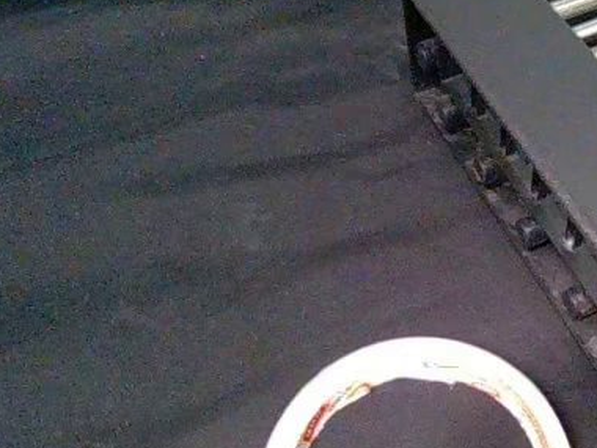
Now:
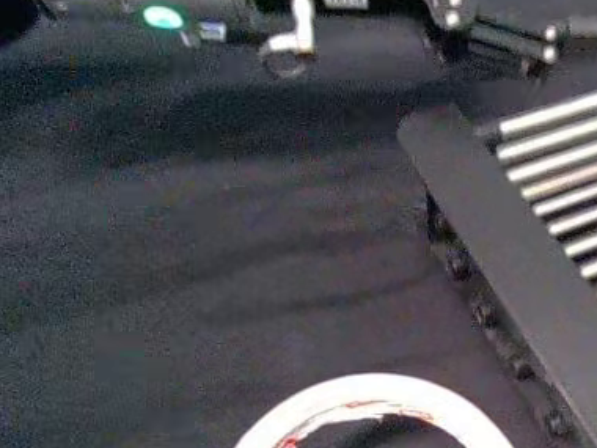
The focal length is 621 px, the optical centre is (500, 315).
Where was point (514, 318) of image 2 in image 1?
[518, 137]
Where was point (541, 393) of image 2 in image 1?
[559, 265]
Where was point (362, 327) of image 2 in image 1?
[329, 193]
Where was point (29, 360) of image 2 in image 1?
out of view
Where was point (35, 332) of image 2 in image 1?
out of view
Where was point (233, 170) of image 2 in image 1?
[166, 11]
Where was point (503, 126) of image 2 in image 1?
out of view
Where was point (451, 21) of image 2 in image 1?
out of view
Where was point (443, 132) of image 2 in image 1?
out of view
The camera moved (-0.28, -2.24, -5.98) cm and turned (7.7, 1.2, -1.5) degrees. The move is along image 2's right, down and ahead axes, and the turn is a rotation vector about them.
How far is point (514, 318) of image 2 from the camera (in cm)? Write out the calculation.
Match in image 1: (518, 137)
Lens distortion: small
Corrected for the turn = (518, 137) rotated by (-7.7, -1.2, 1.5) degrees = (508, 225)
Shift in y = 225 - 318 = -93 px
Pixels from centre = 225 - 315 = -90 px
Depth = (focal length * move down - pixels from centre * move ahead) / shift = (621 * (-2.24) - (-90) * (-5.98)) / (-93) = (-1391.04 - 538.2) / (-93) = -1929.24 / (-93) = 20.7 cm
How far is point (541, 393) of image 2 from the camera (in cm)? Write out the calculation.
Match in image 1: (559, 265)
Lens distortion: small
Corrected for the turn = (559, 265) rotated by (-7.7, -1.2, 1.5) degrees = (546, 350)
Shift in y = 350 - 393 = -43 px
Pixels from centre = 350 - 315 = 35 px
Depth = (focal length * move down - pixels from centre * move ahead) / shift = (621 * (-2.24) - 35 * (-5.98)) / (-43) = (-1391.04 - (-209.3)) / (-43) = -1181.74 / (-43) = 27.5 cm
